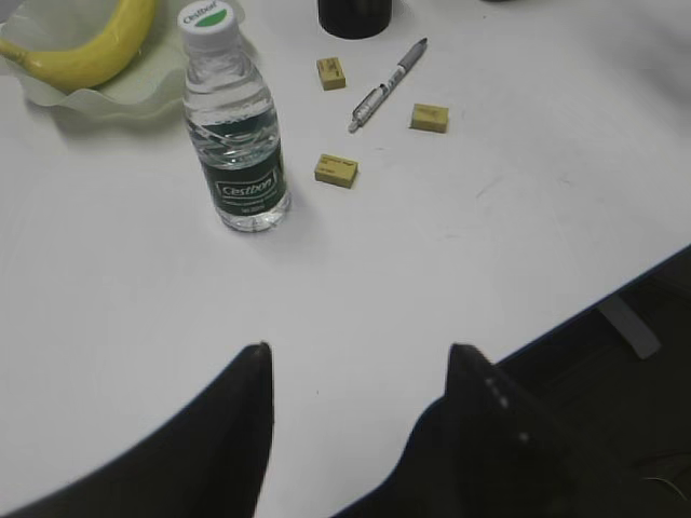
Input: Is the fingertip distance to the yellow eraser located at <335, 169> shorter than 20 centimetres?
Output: no
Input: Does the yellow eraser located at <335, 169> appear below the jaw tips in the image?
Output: no
